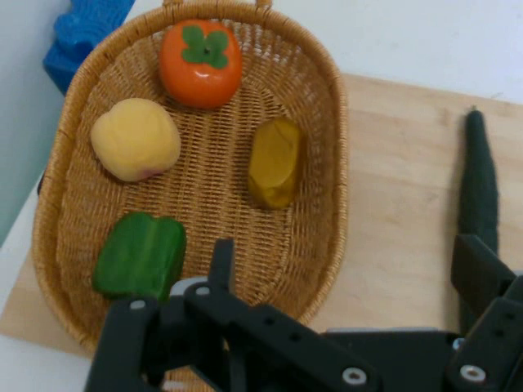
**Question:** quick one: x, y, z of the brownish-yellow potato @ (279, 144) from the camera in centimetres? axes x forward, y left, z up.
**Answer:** 45.8, -1.6, 4.7

